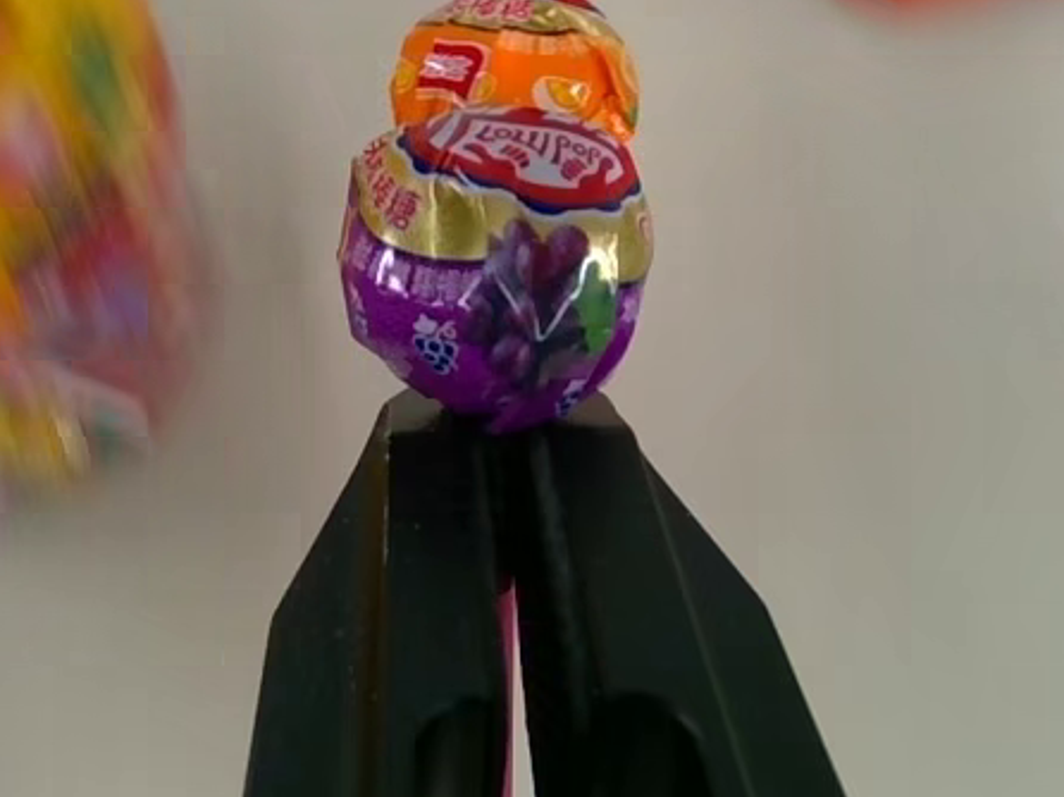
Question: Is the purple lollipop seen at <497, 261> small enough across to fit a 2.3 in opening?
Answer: Yes.

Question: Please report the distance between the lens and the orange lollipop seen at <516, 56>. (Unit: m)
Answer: I'd estimate 0.108 m.

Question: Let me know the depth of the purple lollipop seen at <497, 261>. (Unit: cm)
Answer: Roughly 7.5 cm.

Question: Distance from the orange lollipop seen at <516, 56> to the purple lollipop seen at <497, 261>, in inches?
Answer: The distance is about 1.7 in.

